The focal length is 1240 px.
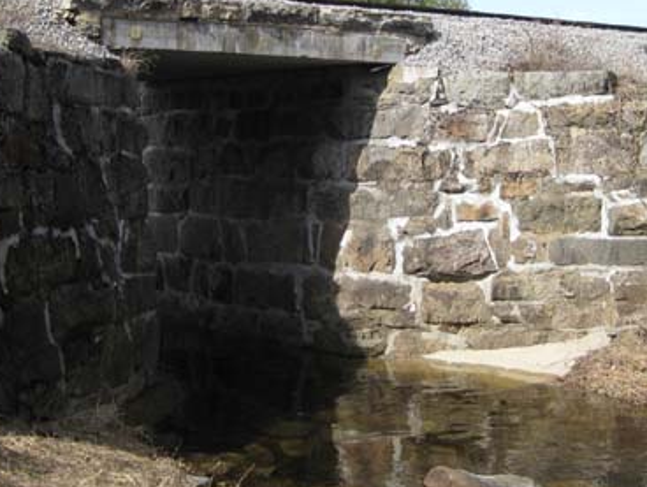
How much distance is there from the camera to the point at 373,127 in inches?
435

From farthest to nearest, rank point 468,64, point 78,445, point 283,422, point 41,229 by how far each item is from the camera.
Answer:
point 468,64
point 283,422
point 41,229
point 78,445

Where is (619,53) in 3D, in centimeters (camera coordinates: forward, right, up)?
(1135, 274, 175)

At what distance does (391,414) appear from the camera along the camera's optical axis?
885 centimetres

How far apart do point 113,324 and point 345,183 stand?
359 centimetres

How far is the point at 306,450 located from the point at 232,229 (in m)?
4.83

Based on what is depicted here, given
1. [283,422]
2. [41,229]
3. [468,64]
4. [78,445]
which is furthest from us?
[468,64]

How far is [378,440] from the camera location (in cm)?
811

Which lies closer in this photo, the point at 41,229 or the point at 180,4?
the point at 41,229

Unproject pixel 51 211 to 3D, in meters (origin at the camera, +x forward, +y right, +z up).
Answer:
(7.42, -1.63, 0.19)

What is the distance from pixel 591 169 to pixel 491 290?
4.38ft

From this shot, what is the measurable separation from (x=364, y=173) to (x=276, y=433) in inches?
136

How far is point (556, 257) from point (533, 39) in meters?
2.15

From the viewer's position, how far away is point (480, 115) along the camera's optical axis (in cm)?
1073

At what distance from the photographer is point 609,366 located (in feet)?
31.7

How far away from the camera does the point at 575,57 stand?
1097 centimetres

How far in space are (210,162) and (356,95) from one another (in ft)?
7.12

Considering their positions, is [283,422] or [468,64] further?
[468,64]

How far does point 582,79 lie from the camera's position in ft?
34.2

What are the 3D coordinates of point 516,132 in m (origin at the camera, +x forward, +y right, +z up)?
(10.61, 1.66, 0.95)

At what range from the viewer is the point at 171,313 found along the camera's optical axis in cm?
1296

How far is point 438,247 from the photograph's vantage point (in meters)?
10.8

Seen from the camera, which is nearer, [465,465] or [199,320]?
[465,465]
